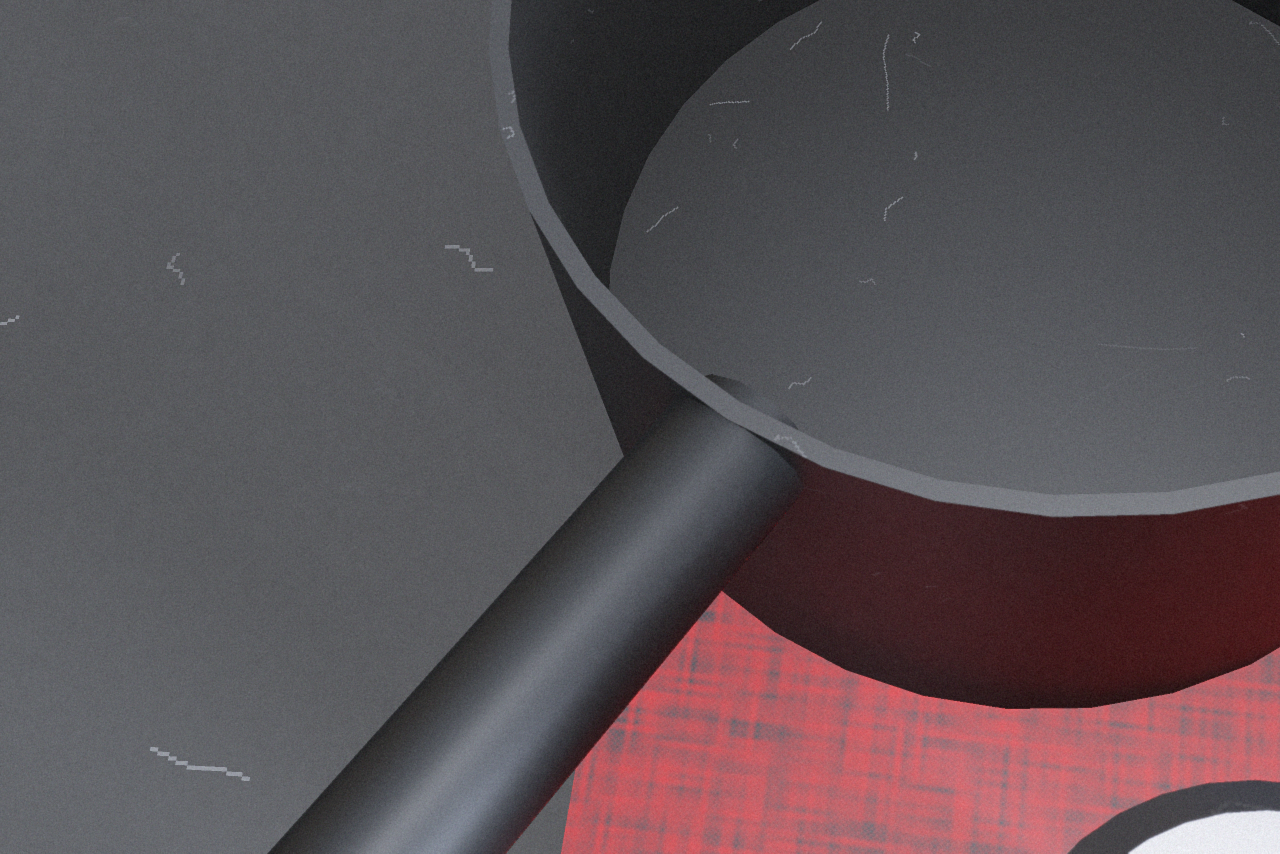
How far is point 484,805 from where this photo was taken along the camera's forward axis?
0.21 m

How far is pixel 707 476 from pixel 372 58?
192 millimetres

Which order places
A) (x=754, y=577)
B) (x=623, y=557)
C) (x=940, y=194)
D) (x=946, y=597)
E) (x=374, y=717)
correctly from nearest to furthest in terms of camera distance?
(x=623, y=557), (x=946, y=597), (x=754, y=577), (x=374, y=717), (x=940, y=194)

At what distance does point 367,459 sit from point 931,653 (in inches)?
4.72

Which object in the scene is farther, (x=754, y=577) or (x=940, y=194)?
(x=940, y=194)

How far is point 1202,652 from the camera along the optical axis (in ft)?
0.95

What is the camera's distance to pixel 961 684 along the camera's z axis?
0.30 meters

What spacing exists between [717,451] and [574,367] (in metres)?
0.12

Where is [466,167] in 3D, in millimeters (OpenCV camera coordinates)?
(-36, -54, 377)

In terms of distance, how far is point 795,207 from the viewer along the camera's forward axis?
35.8cm

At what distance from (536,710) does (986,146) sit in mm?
186

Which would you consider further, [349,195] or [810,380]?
[349,195]

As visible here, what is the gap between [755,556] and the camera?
28.9 centimetres

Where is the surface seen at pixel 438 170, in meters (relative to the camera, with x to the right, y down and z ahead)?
(-0.042, -0.054, 0.377)

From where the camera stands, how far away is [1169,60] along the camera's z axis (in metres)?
0.36

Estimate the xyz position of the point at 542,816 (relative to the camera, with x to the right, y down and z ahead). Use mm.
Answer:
(-17, 68, 316)

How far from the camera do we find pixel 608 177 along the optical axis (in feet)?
1.14

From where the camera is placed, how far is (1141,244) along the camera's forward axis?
345 mm

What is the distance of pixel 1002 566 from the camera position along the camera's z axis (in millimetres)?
248

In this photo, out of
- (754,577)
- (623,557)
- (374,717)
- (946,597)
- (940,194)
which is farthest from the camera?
(940,194)

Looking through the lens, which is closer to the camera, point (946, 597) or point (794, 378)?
point (946, 597)

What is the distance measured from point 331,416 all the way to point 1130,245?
15.9cm
